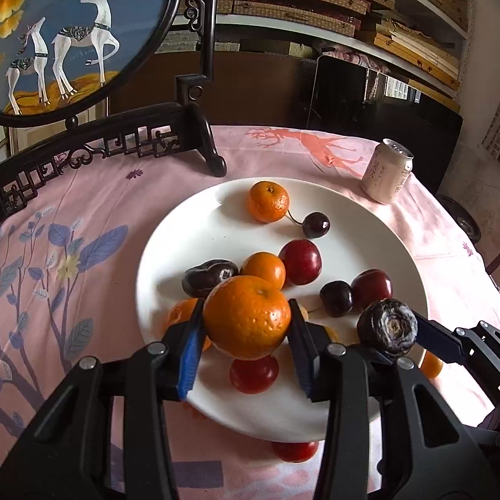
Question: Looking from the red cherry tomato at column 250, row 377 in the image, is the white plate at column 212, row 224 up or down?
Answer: up

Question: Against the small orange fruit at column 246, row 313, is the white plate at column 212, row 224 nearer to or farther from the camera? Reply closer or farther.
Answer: farther

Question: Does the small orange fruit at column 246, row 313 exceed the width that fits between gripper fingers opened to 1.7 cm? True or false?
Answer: True.

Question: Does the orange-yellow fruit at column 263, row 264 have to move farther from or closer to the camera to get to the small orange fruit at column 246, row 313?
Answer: closer

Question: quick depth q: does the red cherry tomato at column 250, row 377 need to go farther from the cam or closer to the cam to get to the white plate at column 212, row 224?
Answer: farther

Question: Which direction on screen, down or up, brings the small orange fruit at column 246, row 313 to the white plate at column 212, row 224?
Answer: up

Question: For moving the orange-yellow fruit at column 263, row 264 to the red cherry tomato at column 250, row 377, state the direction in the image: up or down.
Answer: down

